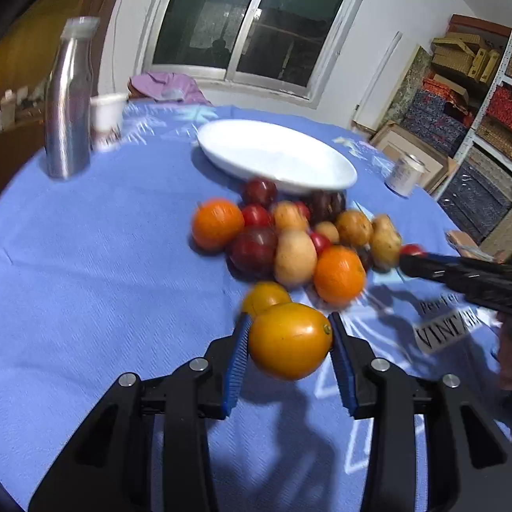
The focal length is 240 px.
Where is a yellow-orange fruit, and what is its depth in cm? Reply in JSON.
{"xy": [290, 340], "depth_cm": 9.5}
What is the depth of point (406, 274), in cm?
18.4
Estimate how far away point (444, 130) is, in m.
1.15
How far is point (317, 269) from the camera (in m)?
0.19
